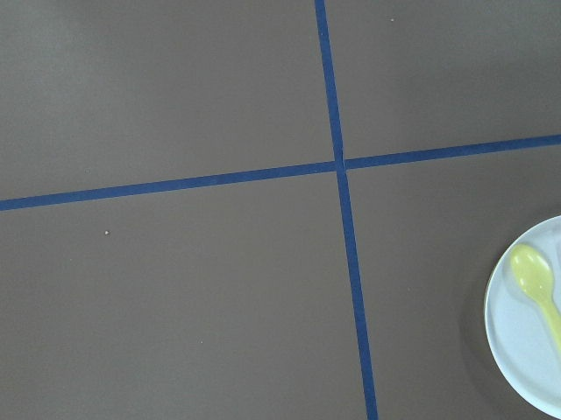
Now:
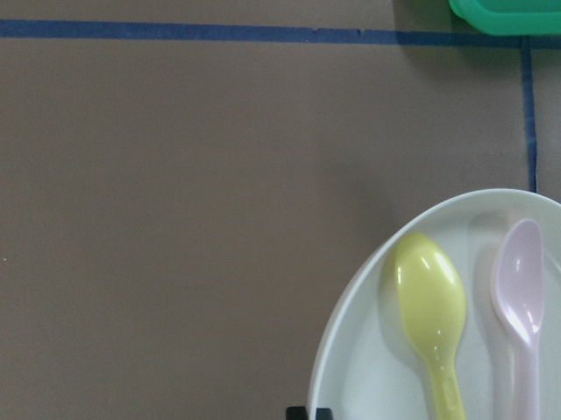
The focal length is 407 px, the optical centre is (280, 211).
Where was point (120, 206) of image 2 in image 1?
[466, 254]
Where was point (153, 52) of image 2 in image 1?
[480, 158]
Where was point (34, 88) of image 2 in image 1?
[414, 188]
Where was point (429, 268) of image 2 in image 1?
out of view
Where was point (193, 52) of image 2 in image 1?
[503, 155]
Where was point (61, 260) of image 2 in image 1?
[435, 289]
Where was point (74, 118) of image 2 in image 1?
[437, 203]
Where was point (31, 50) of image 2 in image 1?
[411, 166]
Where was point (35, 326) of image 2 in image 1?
[422, 329]
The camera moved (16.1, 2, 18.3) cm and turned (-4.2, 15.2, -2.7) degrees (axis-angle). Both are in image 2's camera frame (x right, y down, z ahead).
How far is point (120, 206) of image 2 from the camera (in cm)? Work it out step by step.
Same point in image 1: (466, 254)
Lens distortion: small
Corrected for the turn = (466, 254) rotated by (4.2, -15.2, 2.7) degrees = (345, 227)
Parallax in x = 345 − 120 = 225 px
Pixels from centre = 345 − 280 = 65 px
Depth = (focal length × move right − pixels from centre × move ahead) ÷ parallax = (407 × 16.1 − 65 × 18.3) ÷ 225 = (6552.7 − 1189.5) ÷ 225 = 5363.2 ÷ 225 = 23.8 cm
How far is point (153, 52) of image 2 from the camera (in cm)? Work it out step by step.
Same point in image 1: (480, 158)
Lens distortion: small
Corrected for the turn = (480, 158) rotated by (4.2, -15.2, 2.7) degrees = (363, 140)
Parallax in x = 363 − 153 = 210 px
Pixels from centre = 363 − 280 = 83 px
Depth = (focal length × move right − pixels from centre × move ahead) ÷ parallax = (407 × 16.1 − 83 × 18.3) ÷ 210 = (6552.7 − 1518.9) ÷ 210 = 5033.8 ÷ 210 = 24.0 cm
